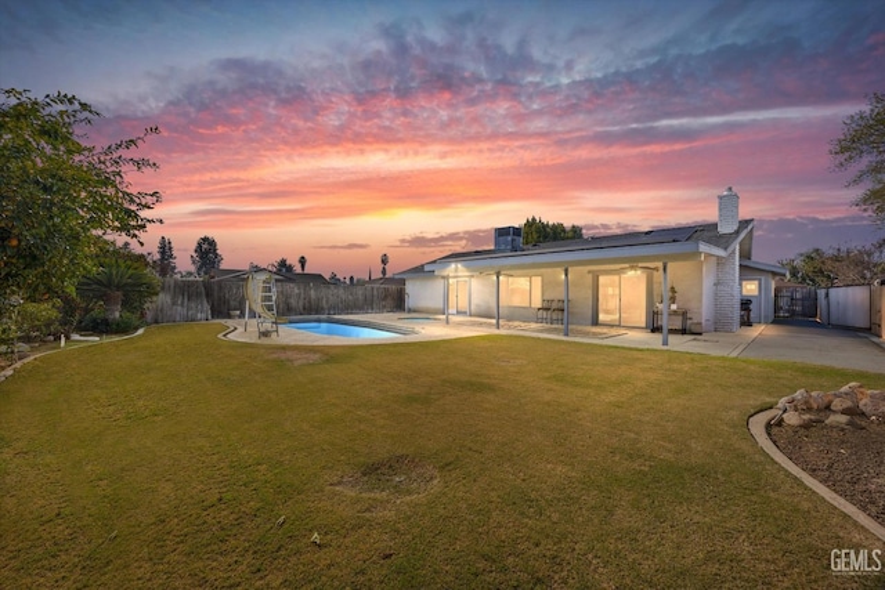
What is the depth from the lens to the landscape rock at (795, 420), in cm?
416.4
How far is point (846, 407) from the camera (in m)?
4.469
